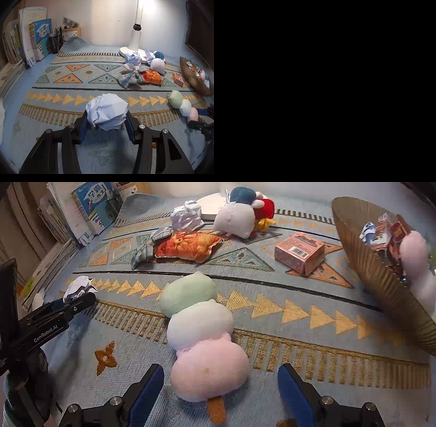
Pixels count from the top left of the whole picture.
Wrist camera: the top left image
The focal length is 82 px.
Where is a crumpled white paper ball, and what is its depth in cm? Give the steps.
Pixel: (107, 111)
Endpoints: (85, 106), (126, 116)
Span in the image = sqrt((126 - 85)^2 + (116 - 106)^2) = 42 px
Physical span: about 5.0 cm
Distance from the camera = focal length * physical span / span in the image = 82 * 5.0 / 42 = 9.8 cm
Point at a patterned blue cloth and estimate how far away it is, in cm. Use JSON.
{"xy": [67, 87], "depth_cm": 18.0}
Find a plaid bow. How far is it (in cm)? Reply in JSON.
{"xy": [132, 75], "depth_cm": 18.4}
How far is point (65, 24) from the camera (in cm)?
27.2
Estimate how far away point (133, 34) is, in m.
0.28
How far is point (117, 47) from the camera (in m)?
0.39
